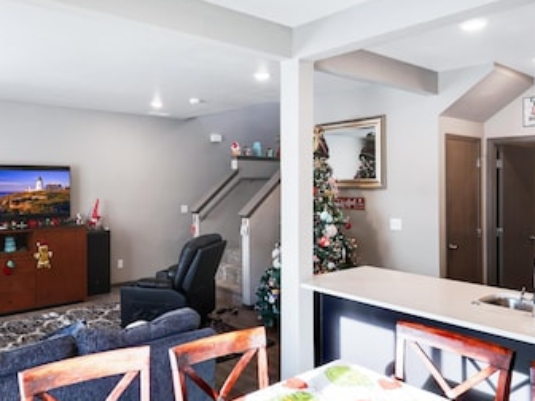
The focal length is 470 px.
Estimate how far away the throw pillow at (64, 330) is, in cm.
232.8
